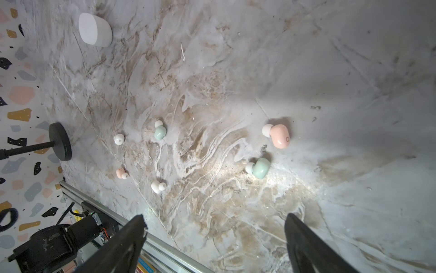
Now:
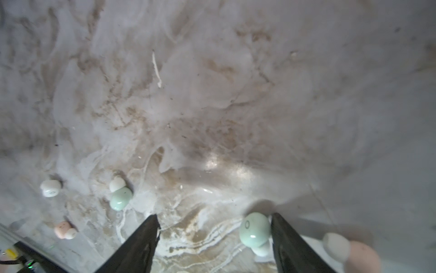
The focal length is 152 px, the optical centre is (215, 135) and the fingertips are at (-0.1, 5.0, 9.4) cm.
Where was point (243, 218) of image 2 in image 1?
[225, 130]
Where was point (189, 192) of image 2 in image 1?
[197, 121]
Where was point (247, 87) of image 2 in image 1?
[222, 52]
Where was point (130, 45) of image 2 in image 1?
[171, 42]
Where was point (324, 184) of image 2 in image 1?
[260, 96]
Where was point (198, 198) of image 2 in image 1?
[202, 124]
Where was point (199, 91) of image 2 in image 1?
[202, 58]
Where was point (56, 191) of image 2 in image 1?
[122, 140]
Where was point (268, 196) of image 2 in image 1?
[236, 111]
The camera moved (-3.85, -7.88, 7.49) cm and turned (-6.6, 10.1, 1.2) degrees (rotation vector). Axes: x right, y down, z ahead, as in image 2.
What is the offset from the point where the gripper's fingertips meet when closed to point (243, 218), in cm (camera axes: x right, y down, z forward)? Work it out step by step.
Match in image 1: (225, 130)
Lens distortion: small
Without the rotation = (225, 130) rotated by (6.6, -10.1, -1.2) degrees = (198, 112)
Shift in y = 112 - 218 = -106 px
Pixels from centre = 112 - 135 = -23 px
Depth = (focal length * move down - pixels from centre * move ahead) / shift = (152 * (-7.88) - (-23) * 7.49) / (-106) = (-1197.76 - (-172.27)) / (-106) = -1025.49 / (-106) = 9.7 cm
Right of the camera ≈ 1.8 cm
Down from the camera ≈ 5.0 cm
Offset = (right, down, depth) - fingertips = (1.8, 5.0, 9.7) - (-0.1, 5.0, 9.4) = (1.9, 0.0, 0.3) cm
Between the fingers? yes
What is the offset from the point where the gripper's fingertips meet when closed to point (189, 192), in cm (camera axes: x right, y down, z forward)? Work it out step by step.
Match in image 1: (197, 121)
Lens distortion: small
Without the rotation = (197, 121) rotated by (6.6, -10.1, -1.2) degrees = (168, 103)
Shift in y = 103 - 192 = -89 px
Pixels from centre = 103 - 135 = -32 px
Depth = (focal length * move down - pixels from centre * move ahead) / shift = (152 * (-7.88) - (-32) * 7.49) / (-89) = (-1197.76 - (-239.68)) / (-89) = -958.08 / (-89) = 10.8 cm
Right of the camera ≈ -1.8 cm
Down from the camera ≈ 3.8 cm
Offset = (right, down, depth) - fingertips = (-1.8, 3.8, 10.8) - (-0.1, 5.0, 9.4) = (-1.7, -1.2, 1.4) cm
Between the fingers? no
